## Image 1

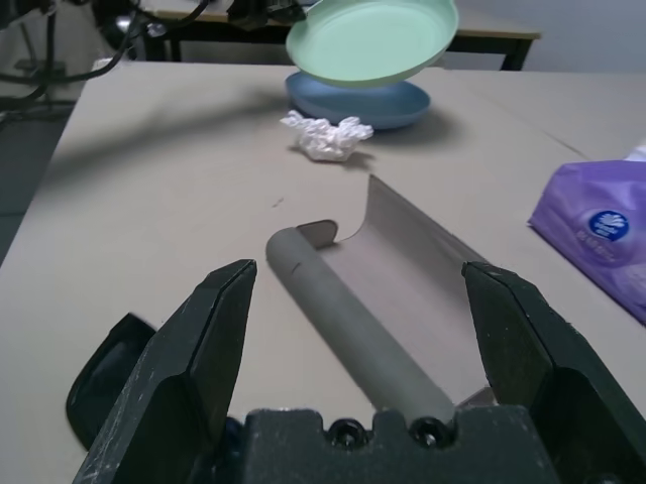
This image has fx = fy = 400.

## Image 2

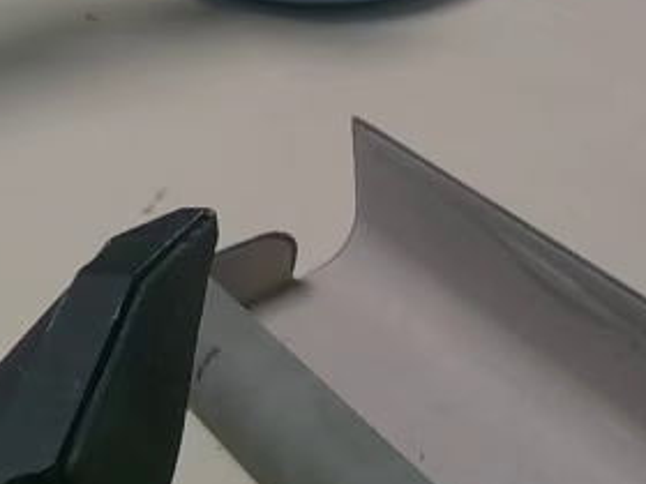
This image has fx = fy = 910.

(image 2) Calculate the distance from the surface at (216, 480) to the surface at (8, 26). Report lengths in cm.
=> about 29 centimetres
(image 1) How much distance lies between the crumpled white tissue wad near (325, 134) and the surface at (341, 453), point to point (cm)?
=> about 37 centimetres
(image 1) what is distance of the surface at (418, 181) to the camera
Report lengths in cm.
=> about 39 centimetres
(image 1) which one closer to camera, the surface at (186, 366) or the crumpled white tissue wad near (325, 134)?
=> the surface at (186, 366)
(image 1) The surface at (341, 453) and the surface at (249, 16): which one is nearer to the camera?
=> the surface at (341, 453)
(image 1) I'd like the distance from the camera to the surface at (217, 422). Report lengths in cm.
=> about 9 centimetres
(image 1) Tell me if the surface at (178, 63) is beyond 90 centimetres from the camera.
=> no
